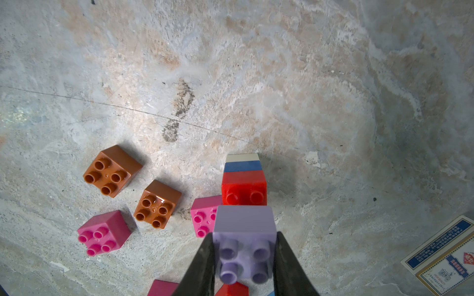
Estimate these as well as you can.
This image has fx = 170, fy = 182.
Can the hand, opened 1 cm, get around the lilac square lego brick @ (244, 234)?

no

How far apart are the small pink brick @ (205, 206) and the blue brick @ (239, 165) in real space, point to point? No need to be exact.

roughly 6 cm

